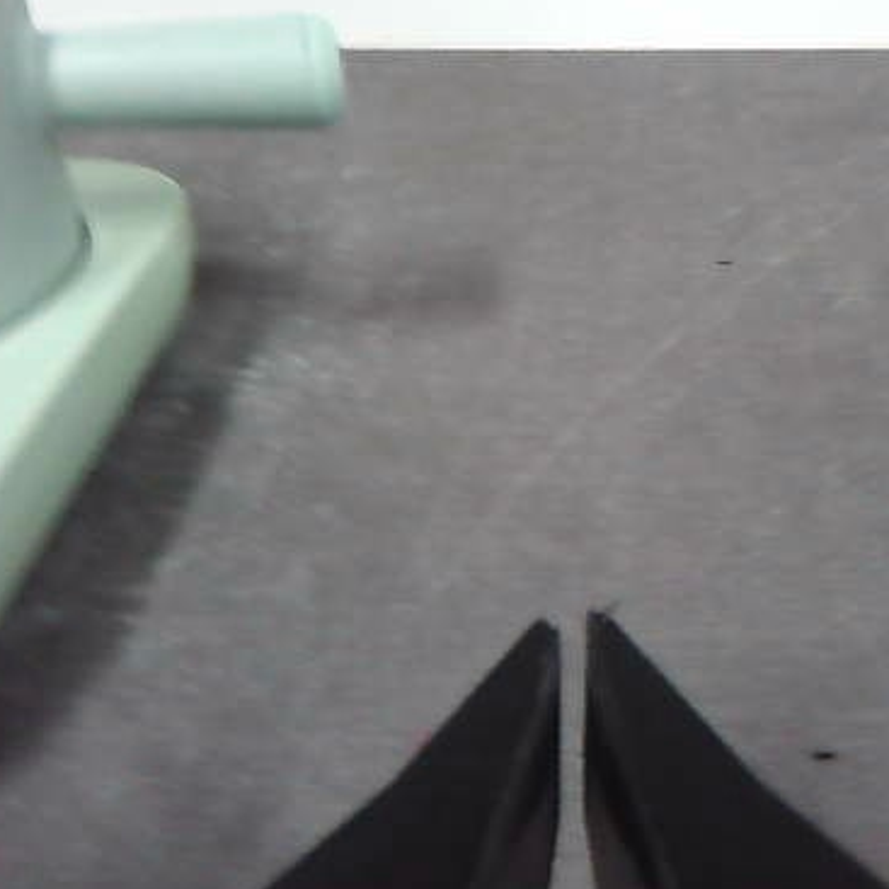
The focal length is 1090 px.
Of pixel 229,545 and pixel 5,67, pixel 229,545 is lower.
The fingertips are twelve centimetres off the work surface.
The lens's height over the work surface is twenty-one centimetres.
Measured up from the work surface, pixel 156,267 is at five centimetres.
